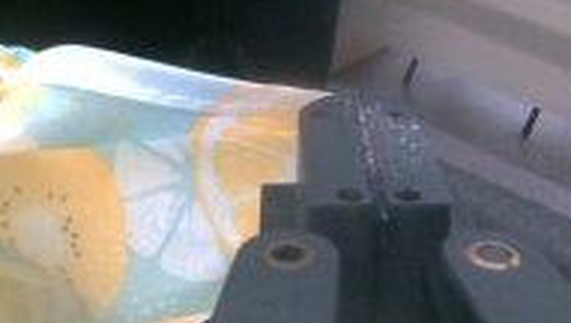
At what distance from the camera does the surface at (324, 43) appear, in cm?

That's 139.4 centimeters.

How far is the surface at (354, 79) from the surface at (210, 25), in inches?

~30.0 inches

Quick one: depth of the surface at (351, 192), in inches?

Close to 3.3 inches.

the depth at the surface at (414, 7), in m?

Estimated at 1.627 meters.

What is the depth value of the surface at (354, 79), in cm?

Estimated at 211.7 centimeters.

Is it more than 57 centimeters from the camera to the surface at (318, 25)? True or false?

True

